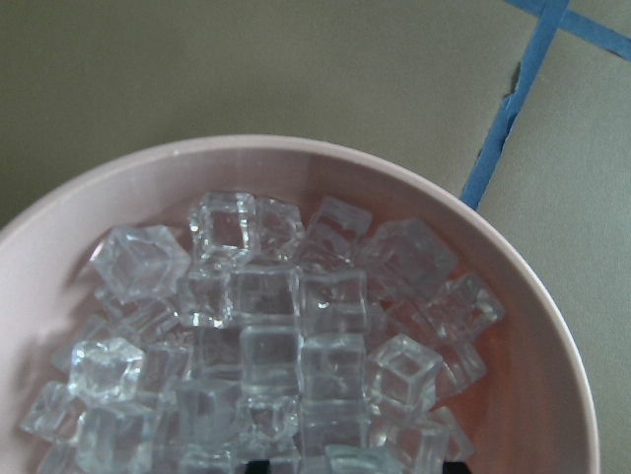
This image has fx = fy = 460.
[INFO] the surface at [539, 157] distance from lens: 0.228 m.
[INFO] estimated depth of the surface at [567, 426]: 0.139 m.
[INFO] depth reading for the surface at [339, 411]: 0.162 m.
[INFO] camera depth of the surface at [354, 62]: 0.222 m.
[INFO] depth at the surface at [505, 205]: 0.229 m.
[INFO] the surface at [335, 78] depth: 0.222 m.
